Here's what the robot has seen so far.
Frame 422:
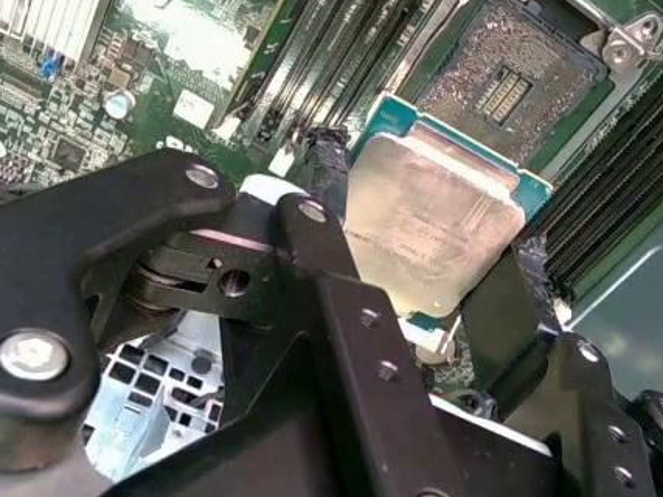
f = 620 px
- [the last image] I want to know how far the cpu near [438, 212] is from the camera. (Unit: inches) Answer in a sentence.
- The camera sees the cpu near [438, 212] at a depth of 5.6 inches.
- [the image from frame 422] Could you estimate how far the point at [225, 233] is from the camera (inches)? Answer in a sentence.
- The camera sees the point at [225, 233] at a depth of 4.1 inches.
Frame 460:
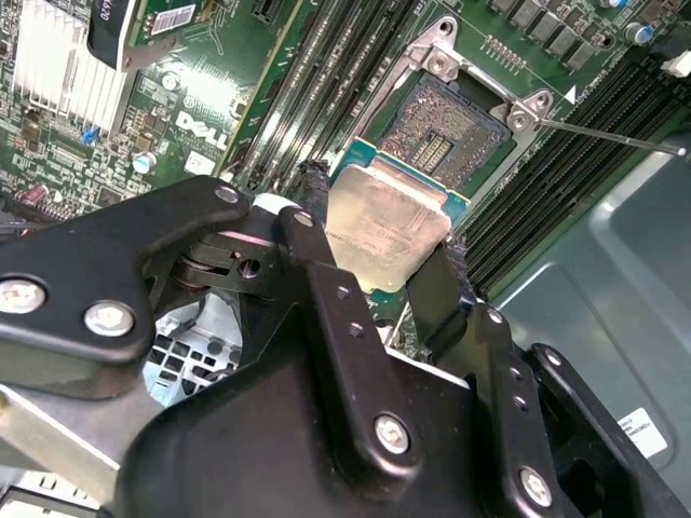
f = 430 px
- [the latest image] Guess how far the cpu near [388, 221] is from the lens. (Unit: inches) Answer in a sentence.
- Seen from the camera, the cpu near [388, 221] lies at a depth of 5.7 inches.
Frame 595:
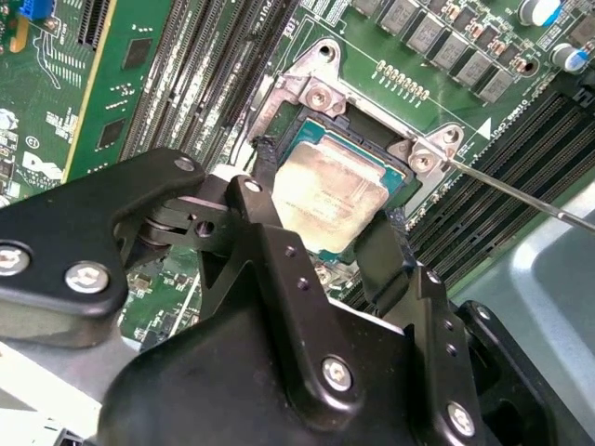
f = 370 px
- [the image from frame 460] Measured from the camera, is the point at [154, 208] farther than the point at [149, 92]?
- No.
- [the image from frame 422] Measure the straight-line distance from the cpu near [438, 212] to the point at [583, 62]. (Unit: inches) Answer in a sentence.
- The cpu near [438, 212] and the point at [583, 62] are 4.5 inches apart.
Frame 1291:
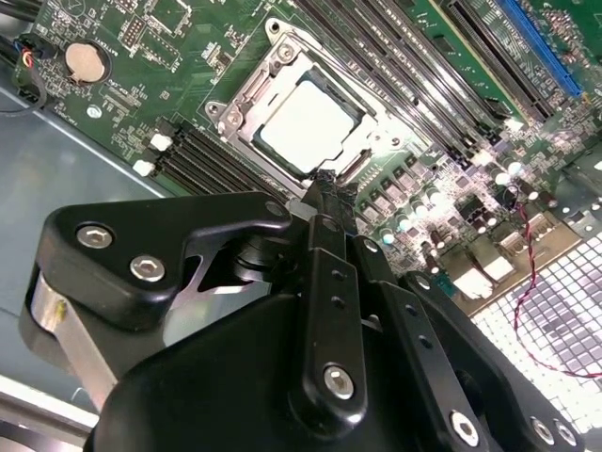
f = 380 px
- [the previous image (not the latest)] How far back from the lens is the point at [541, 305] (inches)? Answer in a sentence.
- From where the picture was taken, the point at [541, 305] is about 5.8 inches away.
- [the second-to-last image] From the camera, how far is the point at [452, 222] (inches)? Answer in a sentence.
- The z-distance from the camera to the point at [452, 222] is 6.3 inches.
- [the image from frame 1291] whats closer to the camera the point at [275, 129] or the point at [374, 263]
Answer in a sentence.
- Comparing how far the point at [275, 129] and the point at [374, 263] are from the camera, the nearer is the point at [374, 263].
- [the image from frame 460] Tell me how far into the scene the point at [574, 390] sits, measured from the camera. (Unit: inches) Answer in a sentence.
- The image puts the point at [574, 390] at a depth of 4.0 inches.
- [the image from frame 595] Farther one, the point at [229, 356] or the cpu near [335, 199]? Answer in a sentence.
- When the point at [229, 356] and the cpu near [335, 199] are compared by camera distance, the farther is the cpu near [335, 199].
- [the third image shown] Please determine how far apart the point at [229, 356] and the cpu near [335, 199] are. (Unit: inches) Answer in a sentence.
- A straight line from the point at [229, 356] to the cpu near [335, 199] would be 3.7 inches long.
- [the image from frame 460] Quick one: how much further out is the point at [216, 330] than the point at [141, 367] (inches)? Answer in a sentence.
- Depth-wise, the point at [216, 330] exceeds the point at [141, 367] by 9.5 inches.
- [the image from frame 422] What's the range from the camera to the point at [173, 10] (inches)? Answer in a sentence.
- The distance between the camera and the point at [173, 10] comes out to 8.7 inches.
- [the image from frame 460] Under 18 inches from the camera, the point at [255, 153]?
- Yes.
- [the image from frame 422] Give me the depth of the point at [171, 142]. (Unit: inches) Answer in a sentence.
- Measured from the camera, the point at [171, 142] is 9.8 inches away.
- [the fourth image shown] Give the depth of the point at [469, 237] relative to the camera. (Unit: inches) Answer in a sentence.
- Measured from the camera, the point at [469, 237] is 10.3 inches away.
